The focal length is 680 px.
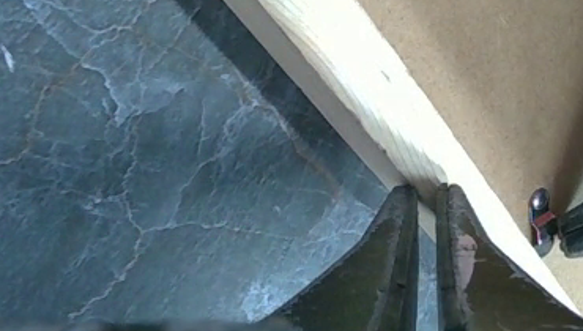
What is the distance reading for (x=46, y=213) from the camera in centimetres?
12.9

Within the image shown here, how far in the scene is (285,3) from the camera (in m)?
0.12

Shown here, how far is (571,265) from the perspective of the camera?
0.20 meters

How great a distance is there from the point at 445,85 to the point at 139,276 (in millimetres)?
77

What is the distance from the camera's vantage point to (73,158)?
12.8cm

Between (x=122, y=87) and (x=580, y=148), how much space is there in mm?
128

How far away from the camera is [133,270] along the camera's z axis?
141 millimetres

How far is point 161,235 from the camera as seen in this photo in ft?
0.46

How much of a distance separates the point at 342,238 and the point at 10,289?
68mm

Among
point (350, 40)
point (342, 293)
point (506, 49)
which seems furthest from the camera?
point (506, 49)

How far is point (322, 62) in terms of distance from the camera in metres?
0.12

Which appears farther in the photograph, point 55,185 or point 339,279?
point 55,185

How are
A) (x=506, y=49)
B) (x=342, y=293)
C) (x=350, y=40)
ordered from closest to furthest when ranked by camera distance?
(x=342, y=293) < (x=350, y=40) < (x=506, y=49)

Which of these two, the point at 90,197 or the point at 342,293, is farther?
the point at 90,197

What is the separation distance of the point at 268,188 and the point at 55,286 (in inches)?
1.68

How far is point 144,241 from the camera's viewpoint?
0.459 feet

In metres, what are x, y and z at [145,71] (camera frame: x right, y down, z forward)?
(-0.025, -0.017, 0.128)

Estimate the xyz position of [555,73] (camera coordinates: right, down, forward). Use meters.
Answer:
(0.070, -0.025, 0.172)

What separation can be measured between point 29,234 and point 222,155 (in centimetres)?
3.6

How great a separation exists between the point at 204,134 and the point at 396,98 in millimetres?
38

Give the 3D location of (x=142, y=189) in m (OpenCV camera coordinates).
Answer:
(-0.027, 0.004, 0.136)

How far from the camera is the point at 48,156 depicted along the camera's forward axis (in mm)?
126

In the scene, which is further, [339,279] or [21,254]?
[21,254]
